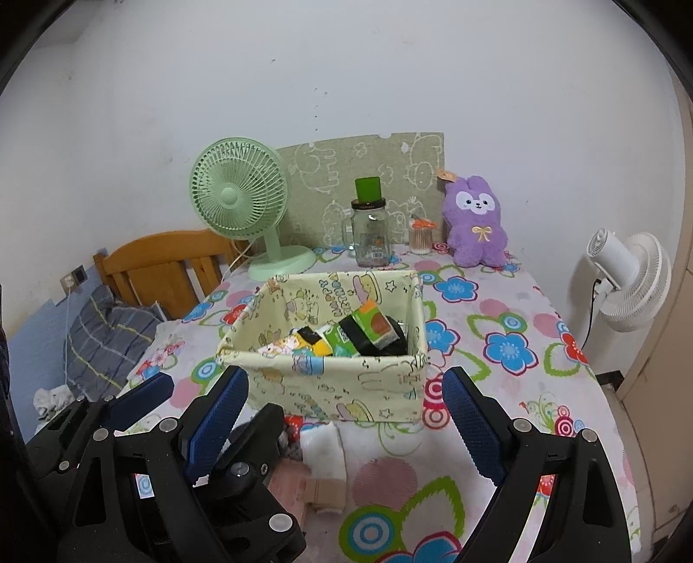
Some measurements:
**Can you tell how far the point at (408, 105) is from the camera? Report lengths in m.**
Around 0.492 metres.

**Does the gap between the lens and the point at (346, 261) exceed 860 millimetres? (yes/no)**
No.

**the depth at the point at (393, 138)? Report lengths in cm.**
Around 54.4 centimetres.

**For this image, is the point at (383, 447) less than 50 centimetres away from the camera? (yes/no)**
Yes.

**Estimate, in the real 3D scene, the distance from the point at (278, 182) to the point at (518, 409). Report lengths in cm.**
Around 51.3 centimetres.

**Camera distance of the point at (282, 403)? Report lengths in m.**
Around 0.256 metres.

